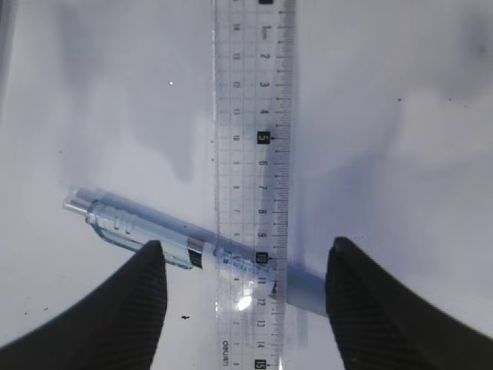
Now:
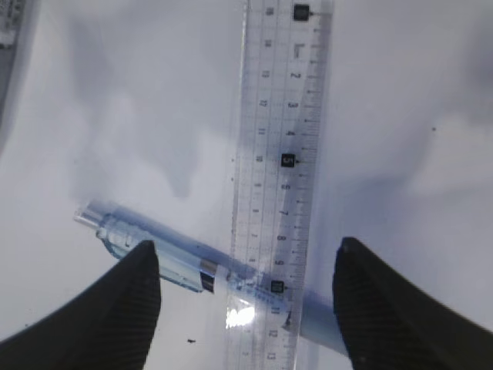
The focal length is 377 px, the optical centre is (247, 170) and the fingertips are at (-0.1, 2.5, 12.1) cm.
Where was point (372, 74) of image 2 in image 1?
[338, 50]
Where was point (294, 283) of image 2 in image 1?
[278, 253]
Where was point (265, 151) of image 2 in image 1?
[241, 130]
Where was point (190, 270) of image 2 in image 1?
[179, 248]
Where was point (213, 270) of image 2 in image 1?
[200, 246]
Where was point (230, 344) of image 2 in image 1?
[221, 316]
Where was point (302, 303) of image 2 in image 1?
[286, 271]
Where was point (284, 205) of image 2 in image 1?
[263, 180]
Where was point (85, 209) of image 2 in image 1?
[73, 197]
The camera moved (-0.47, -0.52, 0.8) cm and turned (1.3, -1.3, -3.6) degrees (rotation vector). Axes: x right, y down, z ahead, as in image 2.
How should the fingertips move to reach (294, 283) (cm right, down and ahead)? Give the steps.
Same point in image 1: (278, 253)
Lens distortion: small
Without the rotation = (278, 253) rotated by (-1.3, 1.3, 3.6) degrees = (281, 264)
Shift in y = 264 − 283 = -19 px
Pixels from centre = 264 − 170 = 94 px
Depth = (focal length × move down − pixels from centre × move ahead) / shift = (377 × (-0.52) − 94 × 0.8) / (-19) = (-196.04 − 75.2) / (-19) = -271.24 / (-19) = 14.3 cm
Right of the camera = (x − centre x) × depth / focal length = (294 − 247) × 14.3 / 377 = 1.8 cm
Down from the camera = (y − centre y) × depth / focal length = (283 − 170) × 14.3 / 377 = 4.3 cm
From the fingertips = (right, down, depth) − fingertips = (1.8, 4.3, 14.3) − (-0.1, 2.5, 12.1) = (1.9, 1.8, 2.2) cm
Would the fingertips close on that exact spot? no
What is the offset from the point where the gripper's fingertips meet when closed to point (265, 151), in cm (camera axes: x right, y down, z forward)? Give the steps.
Same point in image 1: (241, 130)
Lens distortion: small
Without the rotation = (241, 130) rotated by (-1.3, 1.3, 3.6) degrees = (252, 139)
Shift in x = 252 − 265 = -13 px
Pixels from centre = 252 − 247 = 5 px
Depth = (focal length × move right − pixels from centre × move ahead) / shift = (377 × (-0.47) − 5 × 0.8) / (-13) = (-177.19 − 4) / (-13) = -181.19 / (-13) = 13.9 cm
Right of the camera = (x − centre x) × depth / focal length = (265 − 247) × 13.9 / 377 = 0.7 cm
Down from the camera = (y − centre y) × depth / focal length = (151 − 170) × 13.9 / 377 = -0.7 cm
From the fingertips = (right, down, depth) − fingertips = (0.7, -0.7, 13.9) − (-0.1, 2.5, 12.1) = (0.8, -3.2, 1.8) cm
Would the fingertips close on that exact spot? no
